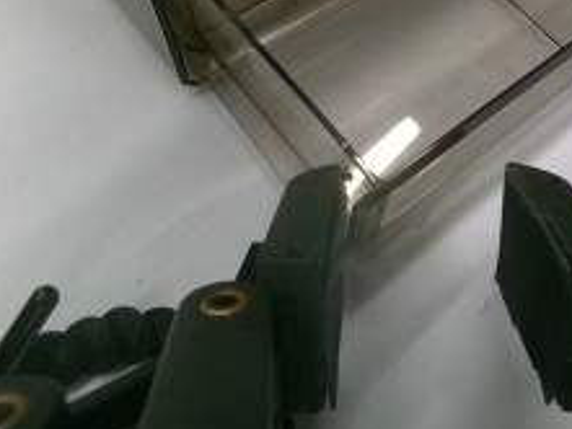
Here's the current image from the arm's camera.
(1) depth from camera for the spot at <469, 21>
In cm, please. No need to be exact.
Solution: 14 centimetres.
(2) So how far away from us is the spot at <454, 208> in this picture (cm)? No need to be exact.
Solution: 12 centimetres.
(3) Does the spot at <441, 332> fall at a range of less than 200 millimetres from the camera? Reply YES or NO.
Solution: YES.
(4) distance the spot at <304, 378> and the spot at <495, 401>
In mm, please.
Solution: 57 millimetres.
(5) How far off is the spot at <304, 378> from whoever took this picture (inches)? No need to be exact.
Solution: 3 inches.
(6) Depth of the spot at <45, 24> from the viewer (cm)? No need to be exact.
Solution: 15 centimetres.
